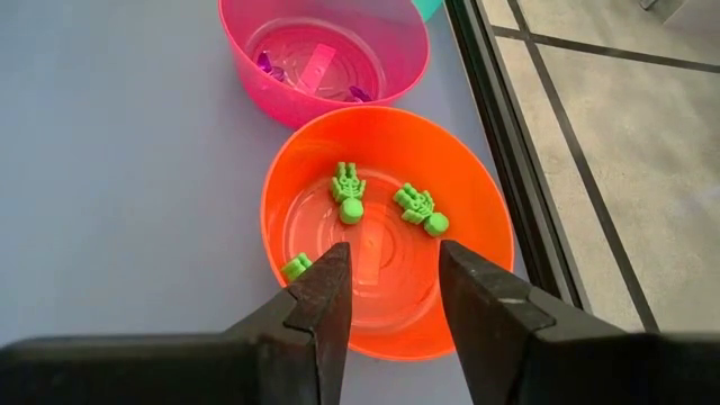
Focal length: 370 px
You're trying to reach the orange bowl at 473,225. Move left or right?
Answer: right
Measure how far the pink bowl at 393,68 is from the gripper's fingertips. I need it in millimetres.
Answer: 169 mm
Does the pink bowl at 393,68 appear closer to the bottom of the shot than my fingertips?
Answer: no
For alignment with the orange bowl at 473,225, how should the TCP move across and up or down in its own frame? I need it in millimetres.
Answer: right: 50 mm and down: 25 mm
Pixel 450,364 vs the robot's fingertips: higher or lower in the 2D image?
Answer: lower
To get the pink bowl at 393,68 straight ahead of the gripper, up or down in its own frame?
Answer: up
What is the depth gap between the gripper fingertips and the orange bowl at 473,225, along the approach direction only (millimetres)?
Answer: 82 mm
